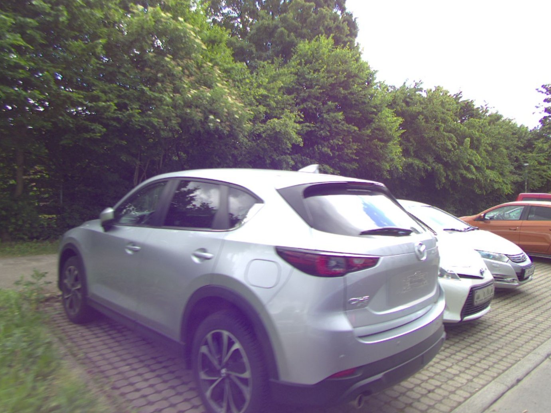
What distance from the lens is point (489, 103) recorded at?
31.4 metres

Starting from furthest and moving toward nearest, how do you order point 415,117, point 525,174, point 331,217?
point 525,174 → point 415,117 → point 331,217

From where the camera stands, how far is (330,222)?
2.47 m

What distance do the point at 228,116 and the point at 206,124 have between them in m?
1.01

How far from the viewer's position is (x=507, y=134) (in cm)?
2956

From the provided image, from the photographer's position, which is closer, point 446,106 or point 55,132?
point 55,132

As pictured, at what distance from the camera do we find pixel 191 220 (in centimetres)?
331

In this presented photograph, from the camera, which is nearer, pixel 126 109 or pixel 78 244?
pixel 78 244

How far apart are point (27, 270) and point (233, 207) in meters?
5.36

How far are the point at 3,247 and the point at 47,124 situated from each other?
112 inches

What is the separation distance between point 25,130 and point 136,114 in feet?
9.45

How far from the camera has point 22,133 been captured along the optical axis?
981cm

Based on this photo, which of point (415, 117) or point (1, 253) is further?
point (415, 117)

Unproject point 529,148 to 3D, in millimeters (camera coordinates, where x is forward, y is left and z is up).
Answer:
(32035, -20068, 4462)

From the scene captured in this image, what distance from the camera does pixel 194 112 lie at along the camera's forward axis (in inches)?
378

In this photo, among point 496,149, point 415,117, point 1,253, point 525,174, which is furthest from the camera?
point 525,174

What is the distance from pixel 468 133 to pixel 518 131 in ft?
44.7

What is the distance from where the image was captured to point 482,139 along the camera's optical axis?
2247cm

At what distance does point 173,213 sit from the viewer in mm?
3239

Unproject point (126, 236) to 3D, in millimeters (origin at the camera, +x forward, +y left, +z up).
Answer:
(3473, 1323, -253)

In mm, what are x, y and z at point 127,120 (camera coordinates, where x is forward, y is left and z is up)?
(8798, 3333, 1863)

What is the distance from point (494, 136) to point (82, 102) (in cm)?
2573

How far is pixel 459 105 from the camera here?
78.4ft
